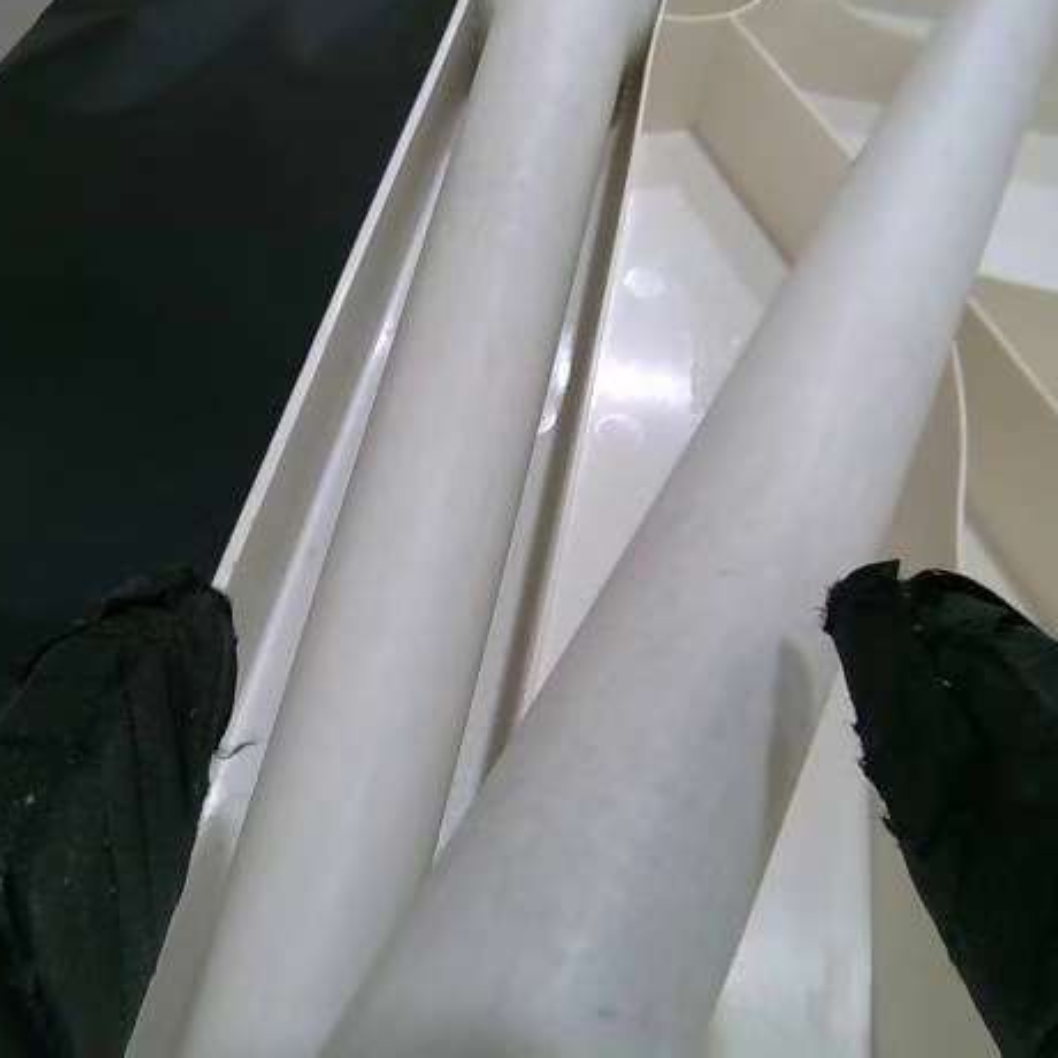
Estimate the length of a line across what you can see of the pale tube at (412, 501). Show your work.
True span ≈ 2.6 cm
Endpoints: (351, 484), (510, 530)
Span in pixels = sqrt((510 - 351)^2 + (530 - 484)^2) = 166 px
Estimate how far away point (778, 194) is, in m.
0.216
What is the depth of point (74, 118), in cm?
24.9
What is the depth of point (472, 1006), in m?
0.091
